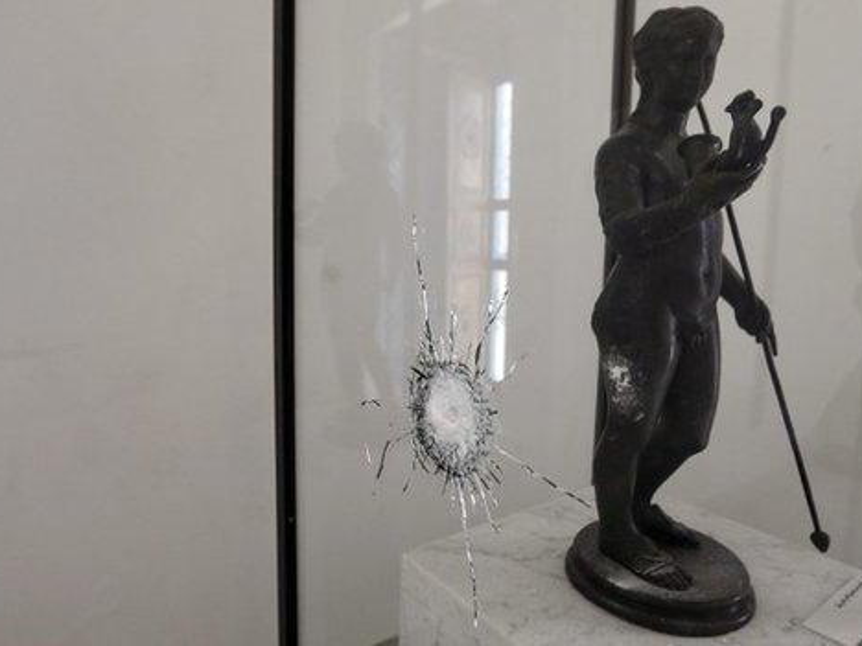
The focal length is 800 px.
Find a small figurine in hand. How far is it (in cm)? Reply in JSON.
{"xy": [748, 133], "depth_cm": 56.4}
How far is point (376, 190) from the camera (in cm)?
91.4
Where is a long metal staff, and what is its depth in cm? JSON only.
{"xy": [770, 365], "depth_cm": 71.7}
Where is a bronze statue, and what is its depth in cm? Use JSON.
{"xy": [667, 334], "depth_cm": 65.6}
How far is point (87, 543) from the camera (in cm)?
78.9
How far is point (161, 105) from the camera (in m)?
0.765
